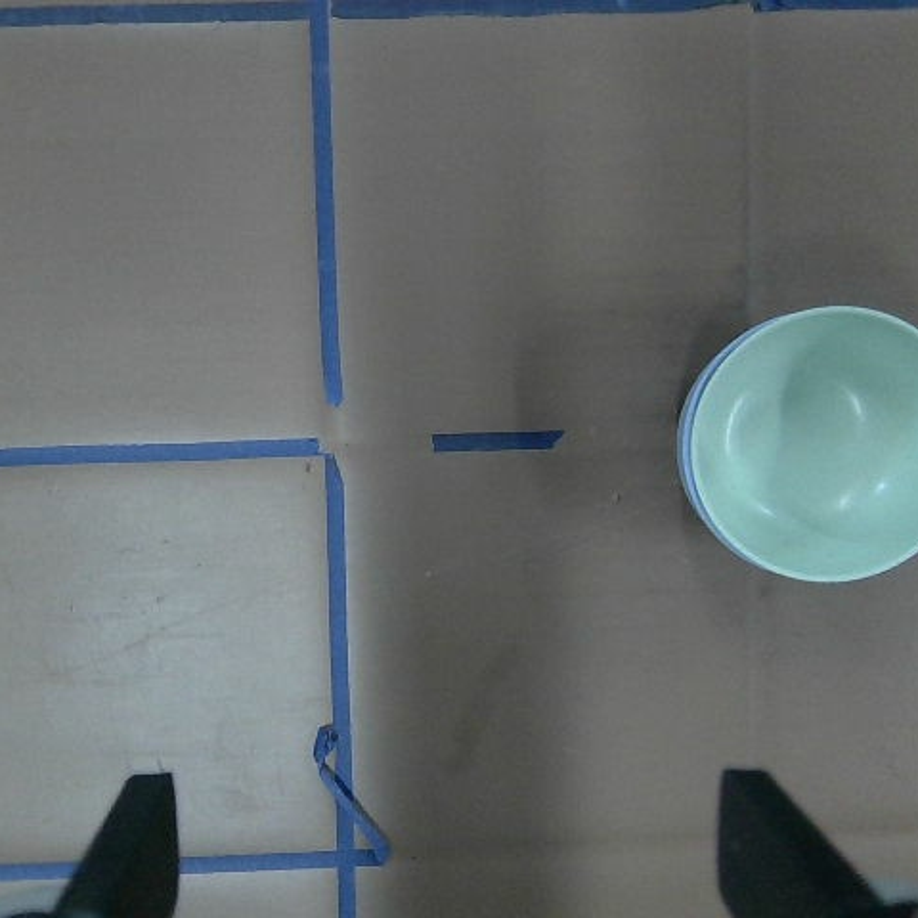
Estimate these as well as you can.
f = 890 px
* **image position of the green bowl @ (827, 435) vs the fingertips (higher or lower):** higher
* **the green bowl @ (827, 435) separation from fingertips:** 0.399 m
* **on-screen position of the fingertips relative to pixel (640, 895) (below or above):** above
